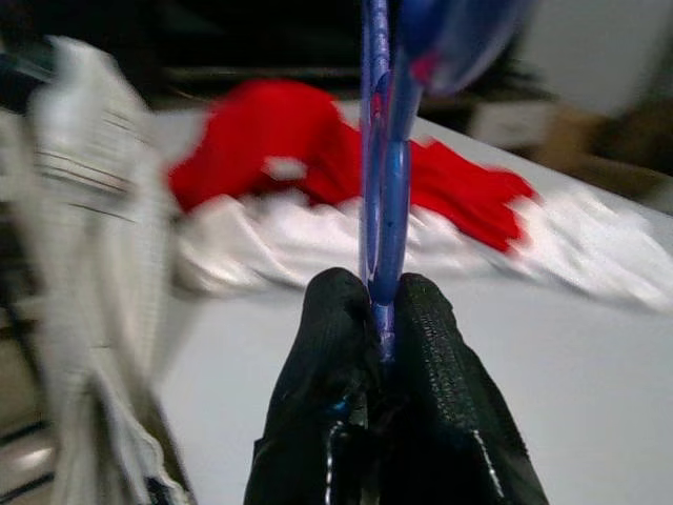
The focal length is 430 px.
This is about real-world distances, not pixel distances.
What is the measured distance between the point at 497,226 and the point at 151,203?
331mm

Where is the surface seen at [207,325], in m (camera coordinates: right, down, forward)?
(-0.092, 0.053, 0.298)

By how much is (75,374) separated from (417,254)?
0.913ft

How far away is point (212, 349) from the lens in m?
0.278

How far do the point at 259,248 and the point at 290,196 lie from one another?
0.078m

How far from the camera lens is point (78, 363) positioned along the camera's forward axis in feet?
0.769

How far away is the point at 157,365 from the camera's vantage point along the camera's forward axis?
0.259 meters

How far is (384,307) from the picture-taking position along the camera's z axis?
8.3cm

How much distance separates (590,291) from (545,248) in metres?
0.064

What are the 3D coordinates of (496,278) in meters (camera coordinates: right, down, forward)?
(0.146, 0.026, 0.390)

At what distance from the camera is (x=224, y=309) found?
1.031ft

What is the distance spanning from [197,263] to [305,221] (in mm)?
100

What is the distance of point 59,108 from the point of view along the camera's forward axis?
24.7cm

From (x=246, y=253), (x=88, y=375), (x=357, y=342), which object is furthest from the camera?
(x=246, y=253)

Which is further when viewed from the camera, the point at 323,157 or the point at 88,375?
the point at 323,157

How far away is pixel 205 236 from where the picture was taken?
1.189 feet

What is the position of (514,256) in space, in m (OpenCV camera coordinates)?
(0.173, 0.006, 0.414)

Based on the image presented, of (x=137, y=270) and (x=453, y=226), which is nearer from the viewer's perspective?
(x=137, y=270)

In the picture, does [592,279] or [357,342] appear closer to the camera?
[357,342]

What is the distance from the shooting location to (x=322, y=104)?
41.8cm

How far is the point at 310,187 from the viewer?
0.406 meters

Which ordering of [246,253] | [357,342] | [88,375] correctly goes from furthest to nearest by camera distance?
[246,253] → [88,375] → [357,342]

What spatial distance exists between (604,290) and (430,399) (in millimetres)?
407
